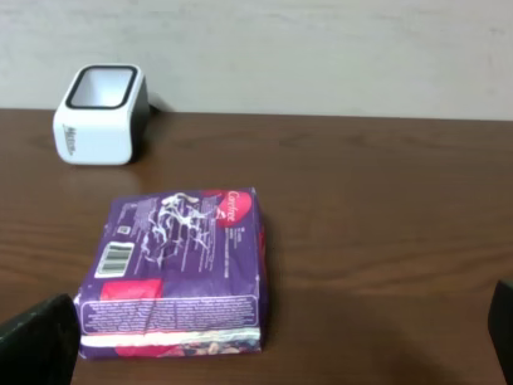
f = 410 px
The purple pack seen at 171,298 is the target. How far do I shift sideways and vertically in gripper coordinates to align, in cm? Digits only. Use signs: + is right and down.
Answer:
(-6.3, 9.7)
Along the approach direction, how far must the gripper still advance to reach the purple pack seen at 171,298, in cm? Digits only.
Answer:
11.8
